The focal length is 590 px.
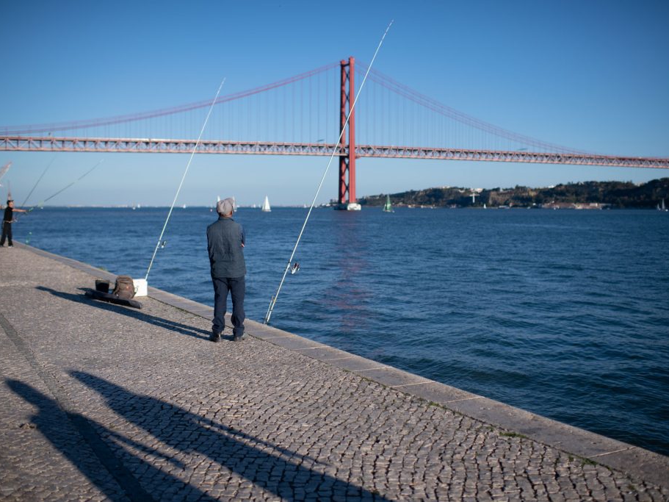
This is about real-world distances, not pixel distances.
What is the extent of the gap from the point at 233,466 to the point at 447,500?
111 centimetres

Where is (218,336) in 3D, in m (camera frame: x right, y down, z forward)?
(-1.16, 0.85, 5.93)

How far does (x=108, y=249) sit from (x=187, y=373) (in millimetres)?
24391

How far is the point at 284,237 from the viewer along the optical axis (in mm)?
37813

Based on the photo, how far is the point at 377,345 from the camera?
832cm

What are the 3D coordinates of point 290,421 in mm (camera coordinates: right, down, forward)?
(-274, 1065, 3705)

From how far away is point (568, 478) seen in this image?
2872 millimetres

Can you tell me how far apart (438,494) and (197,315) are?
509 centimetres

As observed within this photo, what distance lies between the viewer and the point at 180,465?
3.09 meters

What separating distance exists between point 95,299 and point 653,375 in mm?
7453

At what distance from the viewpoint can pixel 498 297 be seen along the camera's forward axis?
13.2 metres

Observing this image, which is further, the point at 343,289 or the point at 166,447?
the point at 343,289

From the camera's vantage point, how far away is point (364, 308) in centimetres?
1148

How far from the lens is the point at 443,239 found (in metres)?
35.8

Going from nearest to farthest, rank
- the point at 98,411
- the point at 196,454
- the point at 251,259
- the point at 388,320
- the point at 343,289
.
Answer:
the point at 196,454
the point at 98,411
the point at 388,320
the point at 343,289
the point at 251,259

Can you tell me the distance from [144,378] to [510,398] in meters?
3.65

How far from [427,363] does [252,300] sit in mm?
6027

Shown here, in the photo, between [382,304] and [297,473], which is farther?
[382,304]

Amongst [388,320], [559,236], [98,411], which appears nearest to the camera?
[98,411]

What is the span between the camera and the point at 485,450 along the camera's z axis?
323 centimetres

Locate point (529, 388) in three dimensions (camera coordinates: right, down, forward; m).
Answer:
(2.15, 1.52, 6.49)

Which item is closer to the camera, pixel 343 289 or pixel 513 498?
pixel 513 498

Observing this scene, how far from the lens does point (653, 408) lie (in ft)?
19.5
